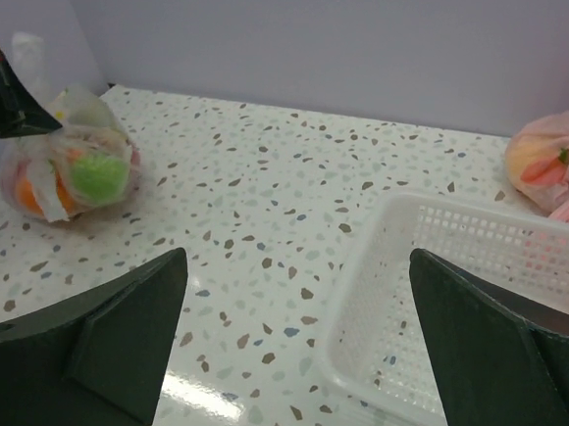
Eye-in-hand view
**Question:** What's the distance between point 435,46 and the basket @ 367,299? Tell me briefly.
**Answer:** From point 435,46 to the basket @ 367,299 it is 46.3 cm.

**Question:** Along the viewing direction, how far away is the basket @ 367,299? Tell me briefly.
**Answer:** The scene depth at the basket @ 367,299 is 44.0 cm.

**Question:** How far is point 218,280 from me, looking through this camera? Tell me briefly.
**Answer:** Looking through the camera, point 218,280 is about 54.3 cm away.

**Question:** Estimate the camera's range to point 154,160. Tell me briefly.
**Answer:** The depth of point 154,160 is 75.6 cm.

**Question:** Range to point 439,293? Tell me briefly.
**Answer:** The camera sees point 439,293 at a depth of 11.5 cm.

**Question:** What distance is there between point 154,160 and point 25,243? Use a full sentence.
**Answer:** The actual distance between point 154,160 and point 25,243 is close to 25.6 cm.

